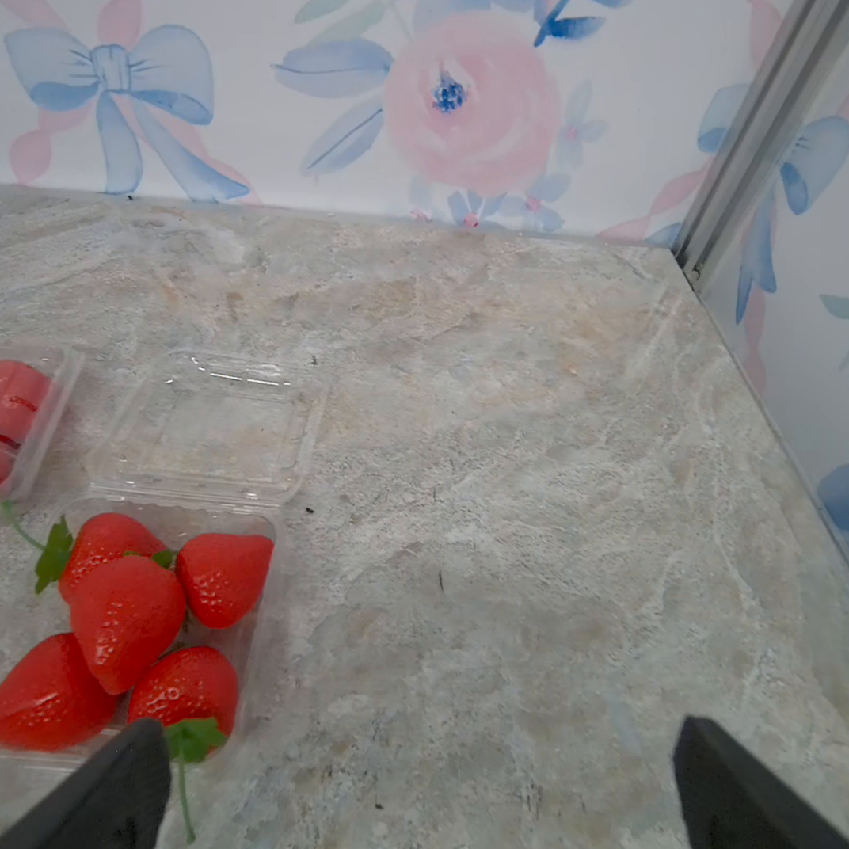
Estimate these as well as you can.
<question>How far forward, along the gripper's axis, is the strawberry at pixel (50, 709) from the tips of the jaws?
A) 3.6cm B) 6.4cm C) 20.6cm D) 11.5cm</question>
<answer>B</answer>
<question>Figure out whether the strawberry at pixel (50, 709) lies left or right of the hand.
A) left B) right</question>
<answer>A</answer>
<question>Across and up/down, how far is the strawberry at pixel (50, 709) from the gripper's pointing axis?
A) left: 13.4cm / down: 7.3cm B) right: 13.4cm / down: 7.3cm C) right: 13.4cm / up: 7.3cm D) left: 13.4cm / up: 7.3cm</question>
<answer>A</answer>
